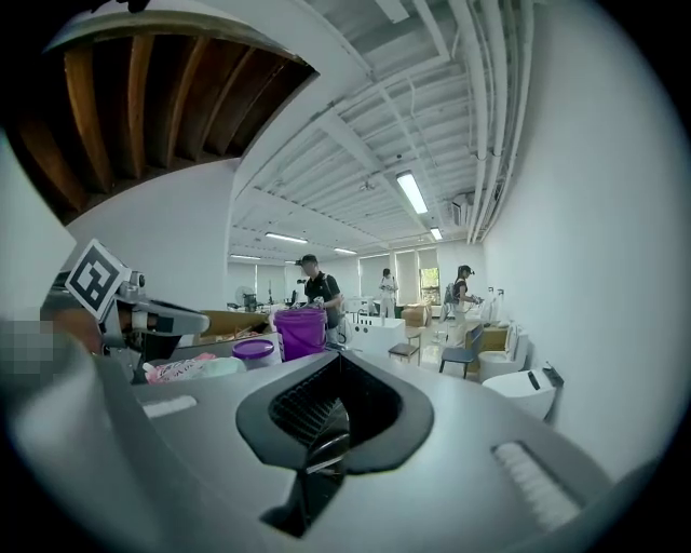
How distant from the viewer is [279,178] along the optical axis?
2.02m

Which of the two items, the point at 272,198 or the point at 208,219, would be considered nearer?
the point at 208,219

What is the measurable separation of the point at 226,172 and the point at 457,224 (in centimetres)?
423.6

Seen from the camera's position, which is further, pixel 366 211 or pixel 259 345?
pixel 366 211

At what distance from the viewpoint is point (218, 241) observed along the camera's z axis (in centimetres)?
136.0

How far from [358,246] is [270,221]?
2.71m

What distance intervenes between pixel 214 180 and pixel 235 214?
1.85 m

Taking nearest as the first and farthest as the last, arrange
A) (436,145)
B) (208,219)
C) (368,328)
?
(208,219)
(436,145)
(368,328)

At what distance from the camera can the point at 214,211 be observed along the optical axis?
129.9 centimetres

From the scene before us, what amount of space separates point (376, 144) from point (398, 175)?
17.09 inches

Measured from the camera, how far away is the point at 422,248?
4.50 metres

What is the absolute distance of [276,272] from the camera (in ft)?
15.74

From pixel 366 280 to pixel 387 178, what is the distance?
11.732ft

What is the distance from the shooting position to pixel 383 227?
414.3 centimetres

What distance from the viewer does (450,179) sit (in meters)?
2.03

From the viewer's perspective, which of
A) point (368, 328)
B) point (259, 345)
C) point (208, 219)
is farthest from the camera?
point (368, 328)

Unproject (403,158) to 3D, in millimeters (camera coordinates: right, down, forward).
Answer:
(715, -1397, 1697)

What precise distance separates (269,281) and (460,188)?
199.01 inches

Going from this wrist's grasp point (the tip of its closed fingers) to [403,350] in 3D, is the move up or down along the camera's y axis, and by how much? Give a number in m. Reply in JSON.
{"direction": "down", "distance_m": 0.995}

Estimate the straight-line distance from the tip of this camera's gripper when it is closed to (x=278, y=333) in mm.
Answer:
410

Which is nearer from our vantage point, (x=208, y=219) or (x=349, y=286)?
(x=208, y=219)

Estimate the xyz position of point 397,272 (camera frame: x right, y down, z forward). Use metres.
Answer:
(1.592, 0.004, 4.756)

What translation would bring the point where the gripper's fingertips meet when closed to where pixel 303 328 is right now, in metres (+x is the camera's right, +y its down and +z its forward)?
(-0.104, 0.100, 0.318)

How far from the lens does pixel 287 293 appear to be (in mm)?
4791

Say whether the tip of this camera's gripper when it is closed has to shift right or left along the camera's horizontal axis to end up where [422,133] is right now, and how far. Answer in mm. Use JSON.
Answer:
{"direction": "right", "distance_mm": 808}

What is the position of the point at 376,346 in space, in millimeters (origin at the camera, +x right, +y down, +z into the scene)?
(581, 1354, 2828)

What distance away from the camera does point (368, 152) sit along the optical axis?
1.54 metres
